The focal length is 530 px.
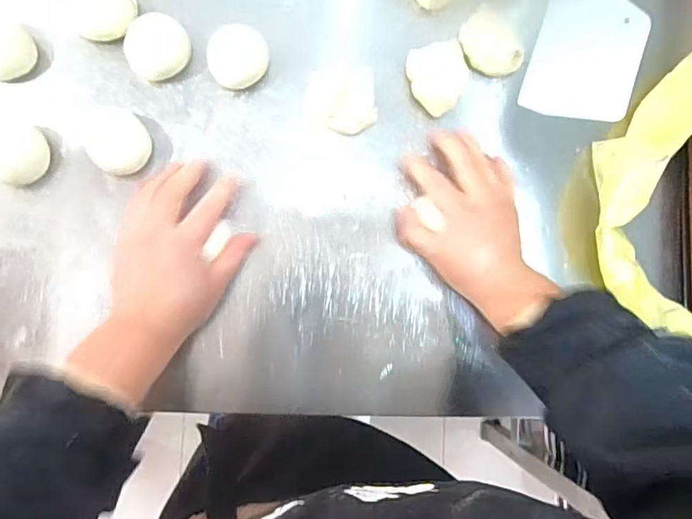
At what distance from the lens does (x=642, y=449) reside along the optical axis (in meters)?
0.290

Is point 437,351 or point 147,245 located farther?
point 437,351

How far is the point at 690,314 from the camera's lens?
47.5cm

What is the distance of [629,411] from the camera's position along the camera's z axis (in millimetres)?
301

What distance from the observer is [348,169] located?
47.7 centimetres

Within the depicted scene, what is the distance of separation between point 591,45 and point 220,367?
478mm

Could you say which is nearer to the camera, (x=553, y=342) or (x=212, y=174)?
(x=553, y=342)

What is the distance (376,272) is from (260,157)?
0.144 meters

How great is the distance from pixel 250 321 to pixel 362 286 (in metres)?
0.101

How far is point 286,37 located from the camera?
481 millimetres

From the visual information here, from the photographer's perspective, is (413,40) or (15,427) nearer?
(15,427)

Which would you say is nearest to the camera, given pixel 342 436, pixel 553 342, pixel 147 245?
pixel 553 342

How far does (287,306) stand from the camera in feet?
1.507

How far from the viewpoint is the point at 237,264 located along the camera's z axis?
44.6 cm

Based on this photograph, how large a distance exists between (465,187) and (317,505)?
0.932ft

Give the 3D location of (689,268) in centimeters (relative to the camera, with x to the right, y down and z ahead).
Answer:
(33.2, 0.9, 49.2)

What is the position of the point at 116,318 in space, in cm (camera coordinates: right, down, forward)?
(-17.1, 4.4, 40.4)

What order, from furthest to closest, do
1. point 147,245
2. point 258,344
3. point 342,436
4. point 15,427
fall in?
1. point 342,436
2. point 258,344
3. point 147,245
4. point 15,427

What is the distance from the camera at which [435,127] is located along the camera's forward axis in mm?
477

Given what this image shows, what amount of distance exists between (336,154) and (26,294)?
0.924ft

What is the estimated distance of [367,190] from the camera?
475 millimetres

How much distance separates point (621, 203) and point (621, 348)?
0.561ft

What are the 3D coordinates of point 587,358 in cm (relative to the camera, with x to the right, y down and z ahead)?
(15.6, 6.4, 33.3)
